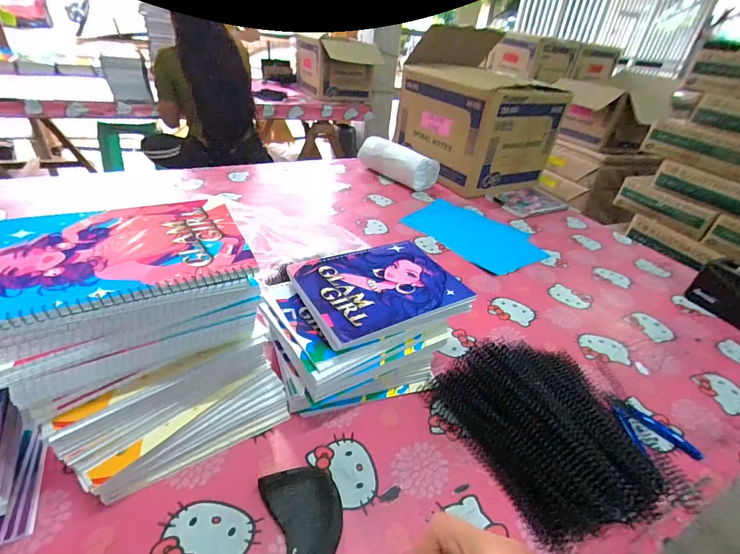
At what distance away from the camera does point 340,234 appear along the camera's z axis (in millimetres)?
689

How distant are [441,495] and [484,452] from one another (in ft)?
0.25

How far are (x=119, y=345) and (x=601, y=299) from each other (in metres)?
0.80

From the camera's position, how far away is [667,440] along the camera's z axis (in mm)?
493

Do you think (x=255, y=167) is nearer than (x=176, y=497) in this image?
No

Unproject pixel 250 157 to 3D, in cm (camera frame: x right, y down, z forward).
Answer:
(-52.1, -52.1, 162.8)

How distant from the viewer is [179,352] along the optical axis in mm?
368

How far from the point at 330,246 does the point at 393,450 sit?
1.197ft

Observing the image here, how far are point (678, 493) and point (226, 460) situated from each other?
0.53 m

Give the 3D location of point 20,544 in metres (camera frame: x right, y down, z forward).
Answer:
(-0.319, 0.244, 0.342)

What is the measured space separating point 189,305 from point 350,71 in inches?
83.02

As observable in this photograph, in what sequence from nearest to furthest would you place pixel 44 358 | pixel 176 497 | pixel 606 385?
pixel 44 358, pixel 176 497, pixel 606 385

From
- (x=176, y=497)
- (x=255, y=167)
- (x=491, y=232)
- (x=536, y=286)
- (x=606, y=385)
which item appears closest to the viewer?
(x=176, y=497)

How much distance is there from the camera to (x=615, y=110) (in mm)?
1737

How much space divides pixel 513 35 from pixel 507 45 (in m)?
0.06

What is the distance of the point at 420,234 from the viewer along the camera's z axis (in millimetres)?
910

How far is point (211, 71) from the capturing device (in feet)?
4.57

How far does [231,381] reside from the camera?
42.8cm

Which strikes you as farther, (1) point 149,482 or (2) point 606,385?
(2) point 606,385

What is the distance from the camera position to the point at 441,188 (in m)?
1.16

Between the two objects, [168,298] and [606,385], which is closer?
[168,298]

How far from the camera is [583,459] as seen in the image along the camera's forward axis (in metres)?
0.39

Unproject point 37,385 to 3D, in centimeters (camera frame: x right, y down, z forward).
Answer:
(-27.3, 9.0, 30.8)
